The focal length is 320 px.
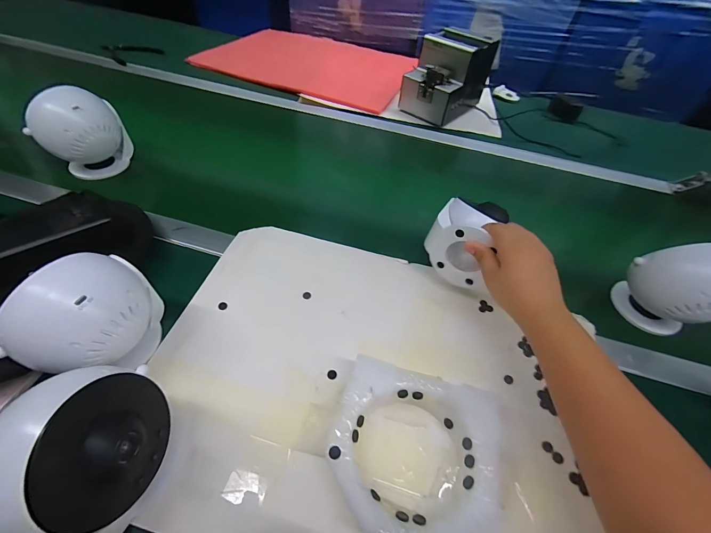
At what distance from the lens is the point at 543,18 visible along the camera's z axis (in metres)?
0.869

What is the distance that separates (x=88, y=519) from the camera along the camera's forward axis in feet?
0.690

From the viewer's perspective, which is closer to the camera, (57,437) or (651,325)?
(57,437)

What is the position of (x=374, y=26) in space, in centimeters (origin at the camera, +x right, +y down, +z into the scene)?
(5.8, -73.6, 98.5)

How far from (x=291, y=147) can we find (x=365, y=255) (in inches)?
41.23

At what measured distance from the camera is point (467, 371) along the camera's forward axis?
14.57 inches

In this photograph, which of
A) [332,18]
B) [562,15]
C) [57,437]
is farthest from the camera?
[332,18]

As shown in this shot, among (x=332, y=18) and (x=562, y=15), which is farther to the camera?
(x=332, y=18)

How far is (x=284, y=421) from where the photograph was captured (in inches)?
12.53

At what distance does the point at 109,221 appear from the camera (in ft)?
1.322

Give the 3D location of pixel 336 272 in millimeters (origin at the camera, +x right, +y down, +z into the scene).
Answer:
(-26, 8, 435)

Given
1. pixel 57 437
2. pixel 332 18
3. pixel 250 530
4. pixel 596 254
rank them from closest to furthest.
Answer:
pixel 57 437, pixel 250 530, pixel 332 18, pixel 596 254

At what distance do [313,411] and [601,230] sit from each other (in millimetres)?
1393

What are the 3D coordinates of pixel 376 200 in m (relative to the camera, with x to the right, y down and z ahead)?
(0.091, -0.293, 1.417)

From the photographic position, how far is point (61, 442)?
0.661ft

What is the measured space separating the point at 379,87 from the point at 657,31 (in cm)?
72.8

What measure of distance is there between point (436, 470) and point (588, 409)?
141 millimetres

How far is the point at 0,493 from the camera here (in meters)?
0.193

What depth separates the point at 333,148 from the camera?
52.95 inches

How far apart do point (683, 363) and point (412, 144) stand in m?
1.064

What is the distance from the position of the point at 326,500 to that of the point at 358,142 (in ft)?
4.113

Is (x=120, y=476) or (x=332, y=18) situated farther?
(x=332, y=18)

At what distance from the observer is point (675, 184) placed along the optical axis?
661 millimetres
